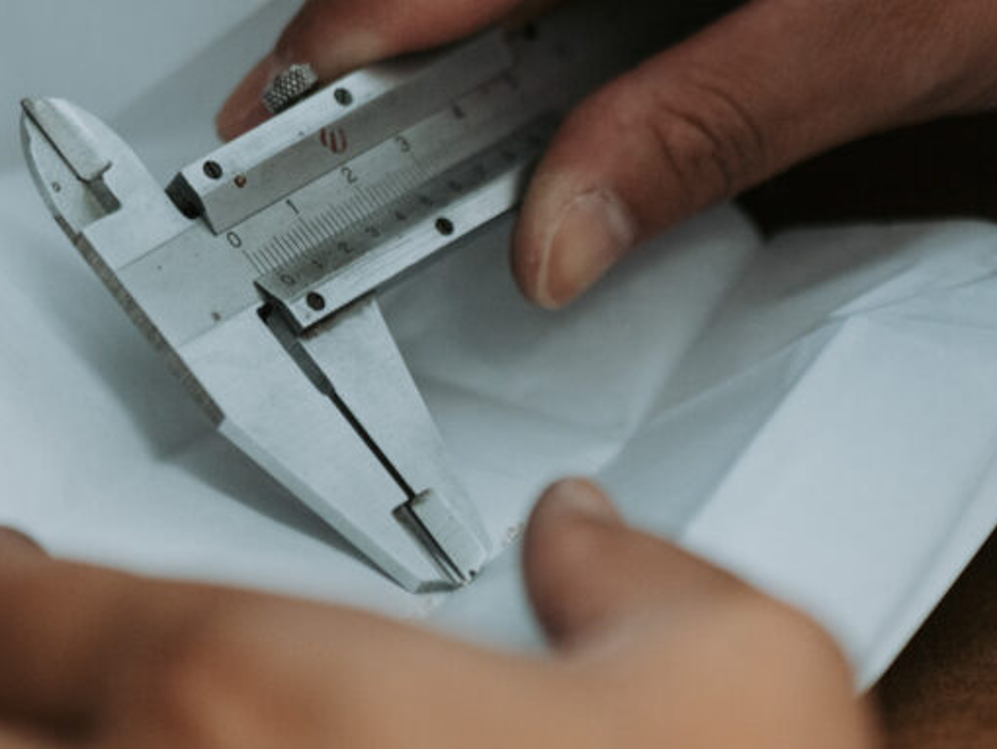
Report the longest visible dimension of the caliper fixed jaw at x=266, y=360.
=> 7.6 cm.
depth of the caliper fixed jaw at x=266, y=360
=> Depth: 26.2 cm.
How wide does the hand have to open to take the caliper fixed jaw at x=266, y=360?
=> Just about 2.4 cm.
